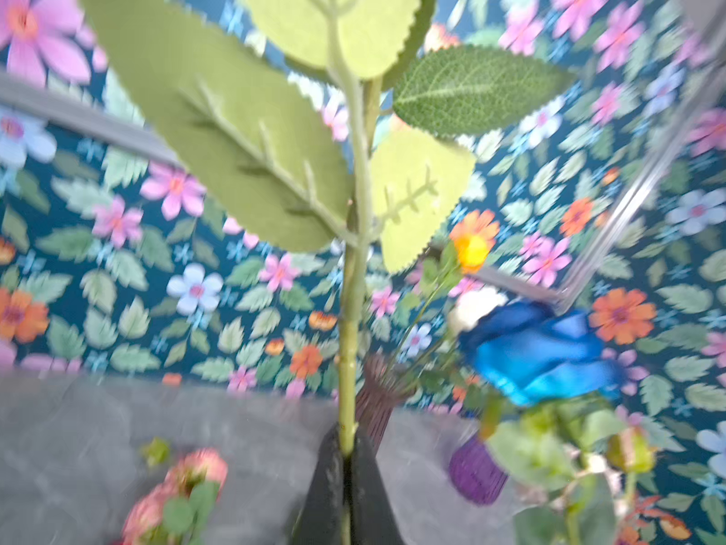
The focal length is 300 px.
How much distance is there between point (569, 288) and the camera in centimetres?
82.2

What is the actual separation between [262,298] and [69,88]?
1.265 feet

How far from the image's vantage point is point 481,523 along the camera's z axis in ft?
1.988

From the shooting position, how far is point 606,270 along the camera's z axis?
76.8 centimetres

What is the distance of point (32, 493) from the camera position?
0.344 metres

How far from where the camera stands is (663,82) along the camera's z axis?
2.205ft

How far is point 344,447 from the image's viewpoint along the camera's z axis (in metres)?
0.082

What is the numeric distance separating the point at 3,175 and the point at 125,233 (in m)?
0.146

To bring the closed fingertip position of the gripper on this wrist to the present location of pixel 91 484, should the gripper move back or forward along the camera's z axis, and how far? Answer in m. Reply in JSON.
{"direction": "forward", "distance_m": 0.283}

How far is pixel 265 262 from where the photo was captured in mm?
562

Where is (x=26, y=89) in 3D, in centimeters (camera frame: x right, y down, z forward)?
(-39.9, -20.3, 34.3)

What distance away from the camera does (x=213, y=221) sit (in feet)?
1.647

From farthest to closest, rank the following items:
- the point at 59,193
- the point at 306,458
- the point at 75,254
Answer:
the point at 306,458, the point at 75,254, the point at 59,193

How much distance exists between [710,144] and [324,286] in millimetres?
842

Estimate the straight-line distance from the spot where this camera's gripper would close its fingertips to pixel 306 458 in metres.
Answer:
0.540

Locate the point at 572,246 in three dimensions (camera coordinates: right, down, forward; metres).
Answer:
(0.532, -0.061, 0.802)

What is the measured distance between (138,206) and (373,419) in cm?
49.5

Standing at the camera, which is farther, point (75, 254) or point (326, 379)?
point (326, 379)

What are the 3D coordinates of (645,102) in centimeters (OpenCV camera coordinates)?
(59.5, -33.6, 67.8)

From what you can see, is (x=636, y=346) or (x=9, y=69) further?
(x=636, y=346)

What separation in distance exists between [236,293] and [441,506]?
0.554 m

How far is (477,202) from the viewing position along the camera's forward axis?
0.649 metres

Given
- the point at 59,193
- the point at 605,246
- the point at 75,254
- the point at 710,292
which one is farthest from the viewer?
the point at 605,246

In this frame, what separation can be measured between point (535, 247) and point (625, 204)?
0.229 m

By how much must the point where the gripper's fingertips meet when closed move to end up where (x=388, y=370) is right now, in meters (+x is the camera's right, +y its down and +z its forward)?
(0.044, 0.098, 0.403)

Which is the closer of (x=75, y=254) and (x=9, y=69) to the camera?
(x=9, y=69)

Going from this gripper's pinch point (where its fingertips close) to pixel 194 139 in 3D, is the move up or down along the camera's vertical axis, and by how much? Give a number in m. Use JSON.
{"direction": "up", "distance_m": 0.078}
